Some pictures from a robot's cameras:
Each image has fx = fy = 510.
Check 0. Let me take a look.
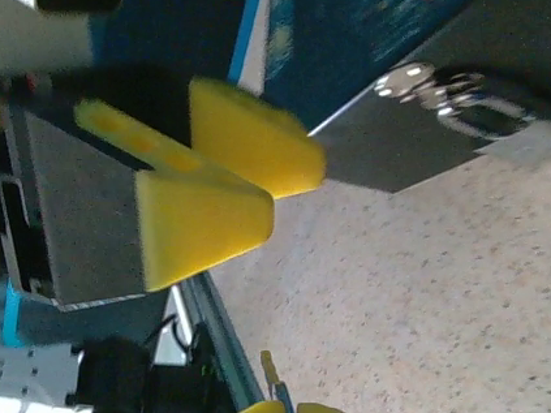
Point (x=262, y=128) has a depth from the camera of 7.5 in.
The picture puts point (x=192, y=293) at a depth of 27.9 in.
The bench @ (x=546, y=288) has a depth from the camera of 7.8 in.
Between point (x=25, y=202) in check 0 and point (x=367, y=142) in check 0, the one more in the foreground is point (x=25, y=202) in check 0.
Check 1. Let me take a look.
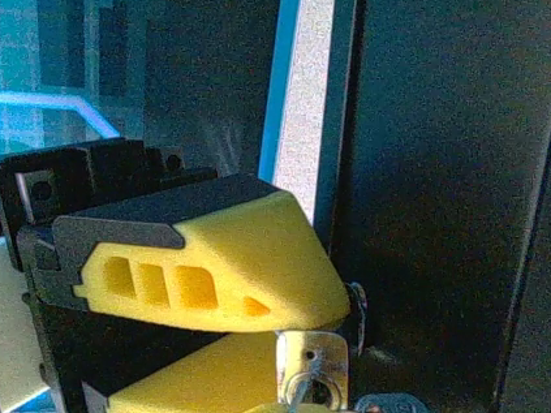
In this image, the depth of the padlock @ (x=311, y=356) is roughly 4.1 in.
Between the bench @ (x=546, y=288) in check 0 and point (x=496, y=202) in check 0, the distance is 1.9 in.
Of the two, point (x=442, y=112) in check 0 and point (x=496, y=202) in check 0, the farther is point (x=496, y=202) in check 0.
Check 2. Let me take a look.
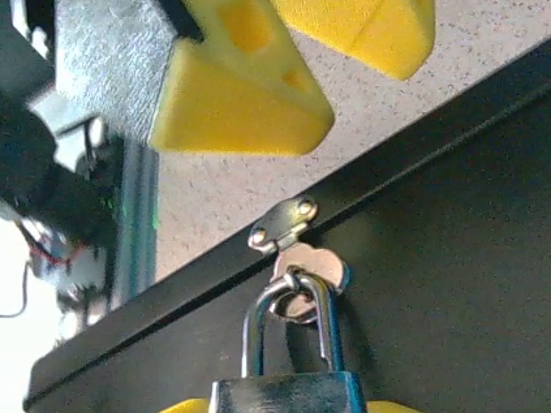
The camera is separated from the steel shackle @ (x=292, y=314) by 4.8 in.
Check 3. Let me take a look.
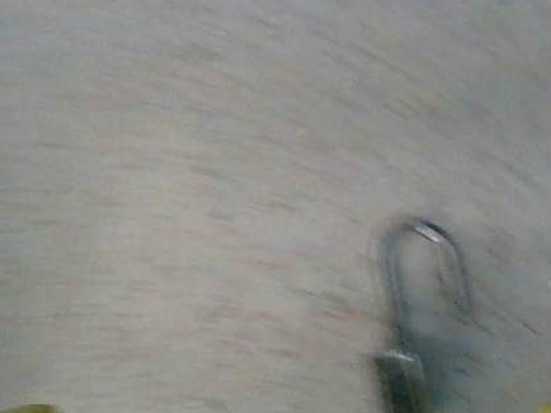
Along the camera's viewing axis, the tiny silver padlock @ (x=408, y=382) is 6.0 in out.
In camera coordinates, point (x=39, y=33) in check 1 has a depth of 25.0 in.
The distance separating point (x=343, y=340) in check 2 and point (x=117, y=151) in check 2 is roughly 19.4 in.
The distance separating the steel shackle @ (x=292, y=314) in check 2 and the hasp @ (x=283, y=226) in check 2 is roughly 1.1 in.
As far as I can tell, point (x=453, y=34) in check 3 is 6.5 in from the camera.
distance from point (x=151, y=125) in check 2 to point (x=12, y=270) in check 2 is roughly 22.0 in
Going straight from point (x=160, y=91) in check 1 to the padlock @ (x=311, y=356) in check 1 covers 25.6 in.
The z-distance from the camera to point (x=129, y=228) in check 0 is 5.3 in.
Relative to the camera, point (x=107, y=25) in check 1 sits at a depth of 25.8 in.
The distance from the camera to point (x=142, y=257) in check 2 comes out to 18.5 in.
